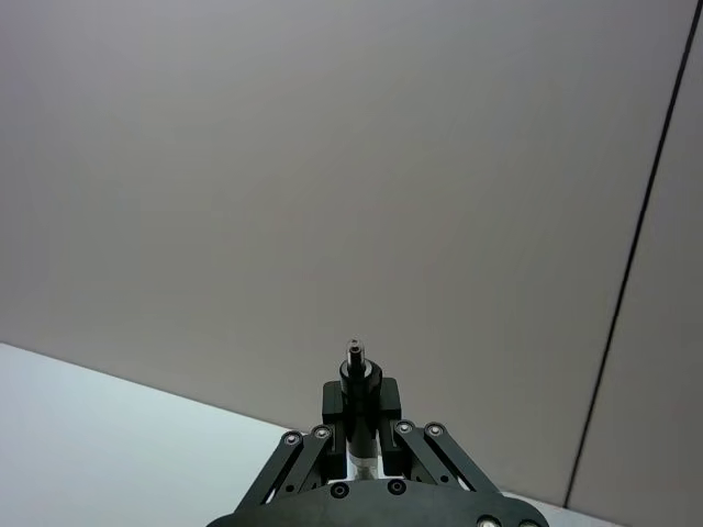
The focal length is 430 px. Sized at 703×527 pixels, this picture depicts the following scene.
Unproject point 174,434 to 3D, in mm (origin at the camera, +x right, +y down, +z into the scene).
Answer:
(-221, 215, 542)

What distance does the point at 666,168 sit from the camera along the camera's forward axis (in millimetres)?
362

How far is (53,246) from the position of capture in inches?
24.78

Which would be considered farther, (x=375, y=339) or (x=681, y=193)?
(x=375, y=339)

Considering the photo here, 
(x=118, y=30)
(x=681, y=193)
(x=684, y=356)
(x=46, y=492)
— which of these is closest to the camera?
(x=681, y=193)

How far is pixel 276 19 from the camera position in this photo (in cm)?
43.4

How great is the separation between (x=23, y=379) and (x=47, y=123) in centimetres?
37.0

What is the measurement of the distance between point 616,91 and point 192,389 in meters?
0.601

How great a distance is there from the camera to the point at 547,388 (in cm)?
44.6

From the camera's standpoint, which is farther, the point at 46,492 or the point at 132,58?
the point at 132,58

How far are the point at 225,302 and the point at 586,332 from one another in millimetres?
409

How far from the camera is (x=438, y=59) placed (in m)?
0.396

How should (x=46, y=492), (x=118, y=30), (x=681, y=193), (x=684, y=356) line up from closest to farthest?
(x=681, y=193) → (x=684, y=356) → (x=46, y=492) → (x=118, y=30)

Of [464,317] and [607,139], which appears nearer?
[607,139]

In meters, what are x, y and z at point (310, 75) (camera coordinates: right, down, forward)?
(-0.039, -0.192, 0.438)

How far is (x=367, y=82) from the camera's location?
0.422 metres

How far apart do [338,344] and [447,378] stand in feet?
0.426

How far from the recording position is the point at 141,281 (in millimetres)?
588

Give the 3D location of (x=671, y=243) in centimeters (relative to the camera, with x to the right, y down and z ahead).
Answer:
(28.3, -1.8, 37.6)

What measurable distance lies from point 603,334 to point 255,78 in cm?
43.7

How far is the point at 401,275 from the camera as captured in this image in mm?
464

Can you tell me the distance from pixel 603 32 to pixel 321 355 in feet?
1.388

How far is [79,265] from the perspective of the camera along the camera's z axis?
0.620 metres
